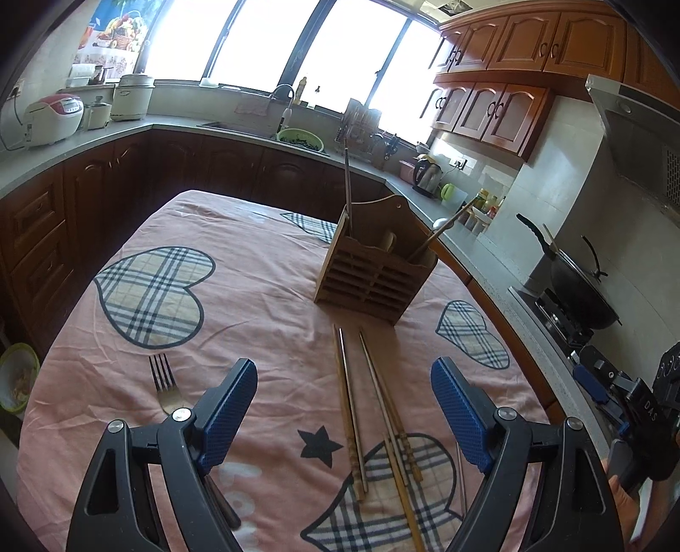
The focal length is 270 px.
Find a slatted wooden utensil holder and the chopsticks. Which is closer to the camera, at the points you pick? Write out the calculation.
Slatted wooden utensil holder: at (374, 271), depth ≈ 41.7 cm
Chopsticks: at (349, 407), depth ≈ 29.5 cm
Compare the depths: 29.5 < 41.7
Closer: chopsticks
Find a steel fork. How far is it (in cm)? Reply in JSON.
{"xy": [166, 384], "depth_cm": 22.9}
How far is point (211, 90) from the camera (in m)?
1.570
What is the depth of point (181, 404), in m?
0.221
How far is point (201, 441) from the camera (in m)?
0.064
